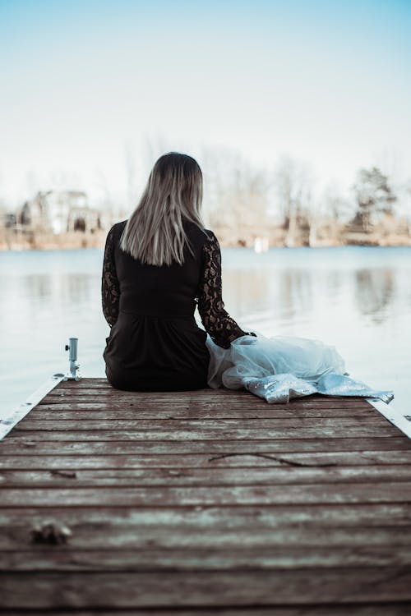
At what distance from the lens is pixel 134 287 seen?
3029 millimetres

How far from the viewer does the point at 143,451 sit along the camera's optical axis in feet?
7.26

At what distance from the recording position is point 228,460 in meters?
2.11

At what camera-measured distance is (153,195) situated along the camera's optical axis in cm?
302

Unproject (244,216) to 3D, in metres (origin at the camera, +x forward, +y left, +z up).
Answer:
(46.28, -3.08, 7.23)

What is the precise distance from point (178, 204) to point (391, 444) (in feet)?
5.08

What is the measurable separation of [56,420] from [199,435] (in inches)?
26.9

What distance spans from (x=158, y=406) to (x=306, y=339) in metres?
1.10

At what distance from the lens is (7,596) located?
130 cm

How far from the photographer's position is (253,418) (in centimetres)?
267

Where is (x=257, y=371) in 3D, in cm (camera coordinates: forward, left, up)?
(323, -29, -35)

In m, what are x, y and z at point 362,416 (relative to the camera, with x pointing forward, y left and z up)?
(2.71, -0.72, -0.50)

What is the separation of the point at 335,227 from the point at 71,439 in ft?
170

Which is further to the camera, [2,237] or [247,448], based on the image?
[2,237]

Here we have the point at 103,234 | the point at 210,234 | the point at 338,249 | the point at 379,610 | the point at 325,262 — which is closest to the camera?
the point at 379,610

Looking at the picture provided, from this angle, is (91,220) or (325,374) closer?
(325,374)

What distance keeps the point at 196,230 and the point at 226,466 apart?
1388 mm

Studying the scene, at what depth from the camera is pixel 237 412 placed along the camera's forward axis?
9.07ft

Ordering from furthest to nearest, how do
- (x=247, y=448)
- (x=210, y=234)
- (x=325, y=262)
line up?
(x=325, y=262), (x=210, y=234), (x=247, y=448)

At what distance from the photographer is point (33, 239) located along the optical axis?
44906 mm

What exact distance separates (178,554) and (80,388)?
1945 mm

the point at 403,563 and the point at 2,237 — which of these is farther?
the point at 2,237

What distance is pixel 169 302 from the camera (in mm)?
3033
